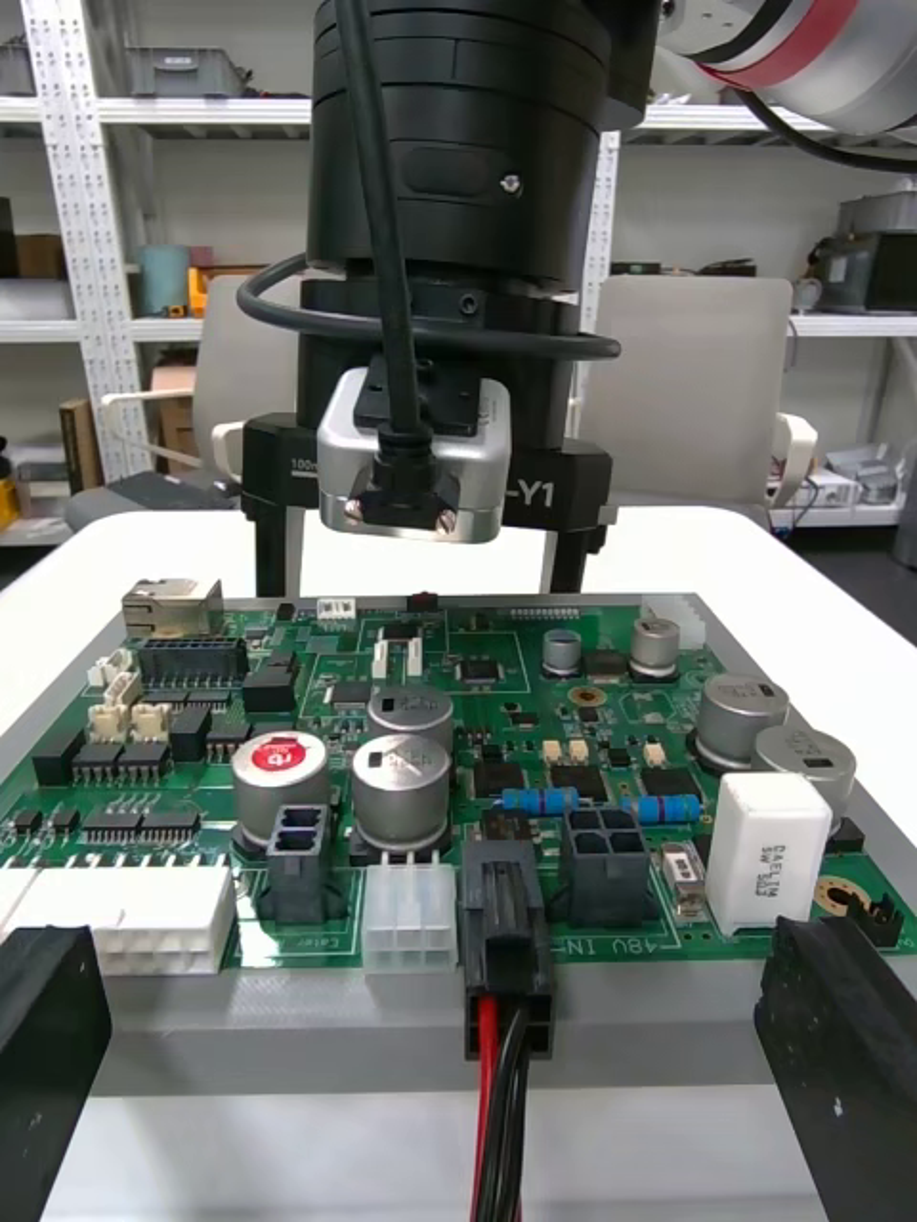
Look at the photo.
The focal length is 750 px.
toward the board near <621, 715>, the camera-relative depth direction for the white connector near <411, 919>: farther
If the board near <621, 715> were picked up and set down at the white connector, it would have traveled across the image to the left.
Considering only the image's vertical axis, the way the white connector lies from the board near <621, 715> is down.
